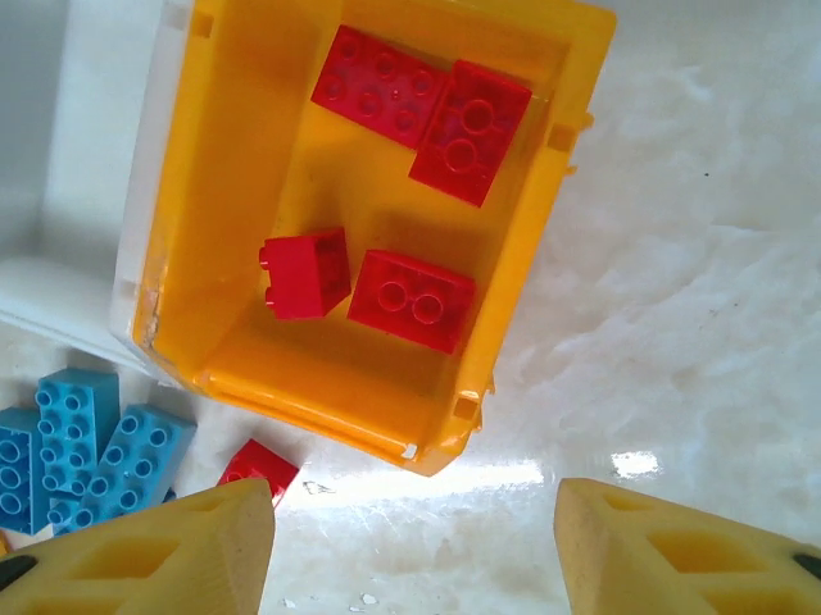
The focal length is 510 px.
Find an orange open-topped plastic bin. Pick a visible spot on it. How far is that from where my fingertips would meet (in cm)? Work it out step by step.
Where the fingertips would meet: at (414, 503), depth ≈ 9.3 cm
Orange open-topped plastic bin: at (231, 192), depth ≈ 19.3 cm
Forward = object depth - fingertip depth = 19.3 - 9.3 = 10.0 cm
Right of the fingertips ≈ -6.9 cm
Down from the fingertips ≈ -8.2 cm
Total distance = √(forward² + right² + down²) = √(10.0² + (-6.9)² + (-8.2)²) = 14.7 cm
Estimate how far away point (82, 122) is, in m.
0.24
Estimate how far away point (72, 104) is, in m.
0.24
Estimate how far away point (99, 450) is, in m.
0.26
